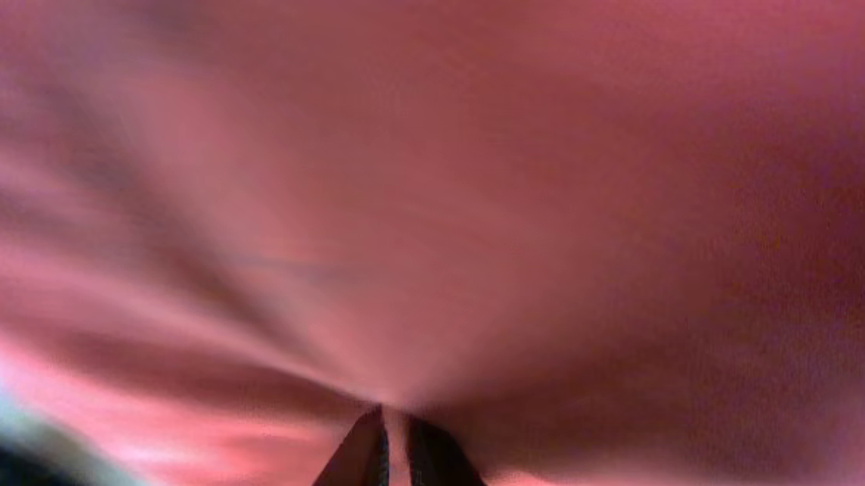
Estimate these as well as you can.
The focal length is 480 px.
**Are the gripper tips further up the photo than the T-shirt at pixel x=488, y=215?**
No.

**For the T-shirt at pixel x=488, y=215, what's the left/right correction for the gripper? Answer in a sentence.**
Taken left-right from the claw, the T-shirt at pixel x=488, y=215 is located 0.013 meters to the right.

